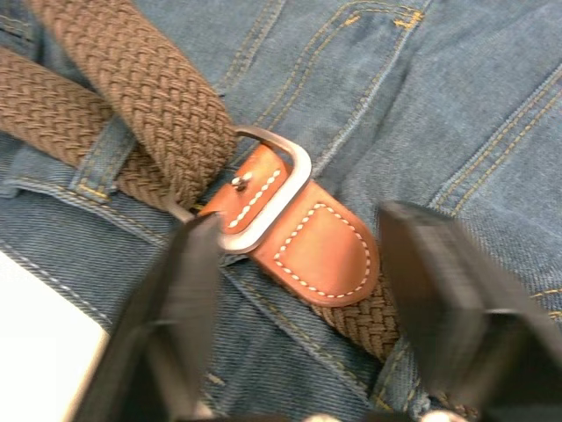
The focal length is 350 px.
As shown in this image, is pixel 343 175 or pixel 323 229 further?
pixel 343 175

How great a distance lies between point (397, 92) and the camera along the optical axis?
16.2 cm

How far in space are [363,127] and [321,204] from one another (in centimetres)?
5.6

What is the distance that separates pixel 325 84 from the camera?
0.534 ft

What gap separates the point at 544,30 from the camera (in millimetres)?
177

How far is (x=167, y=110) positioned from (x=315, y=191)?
57 millimetres

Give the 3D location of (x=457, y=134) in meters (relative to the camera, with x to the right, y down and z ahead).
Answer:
(0.076, -0.031, 0.148)

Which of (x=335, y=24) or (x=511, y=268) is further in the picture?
(x=335, y=24)

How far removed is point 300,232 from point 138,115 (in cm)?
6.6

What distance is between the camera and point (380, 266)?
106mm

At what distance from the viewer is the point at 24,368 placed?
12.8 cm

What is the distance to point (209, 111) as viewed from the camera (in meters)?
0.124

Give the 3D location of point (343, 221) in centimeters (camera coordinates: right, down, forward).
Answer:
(2.0, 0.6, 11.3)

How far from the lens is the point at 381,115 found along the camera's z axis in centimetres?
15.5

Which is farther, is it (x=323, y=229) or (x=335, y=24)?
(x=335, y=24)

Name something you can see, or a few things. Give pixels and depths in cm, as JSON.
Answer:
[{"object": "buckle", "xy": [264, 199], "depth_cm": 11.3}]

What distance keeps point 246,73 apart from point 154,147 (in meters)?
0.077

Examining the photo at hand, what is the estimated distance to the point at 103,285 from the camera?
132 millimetres
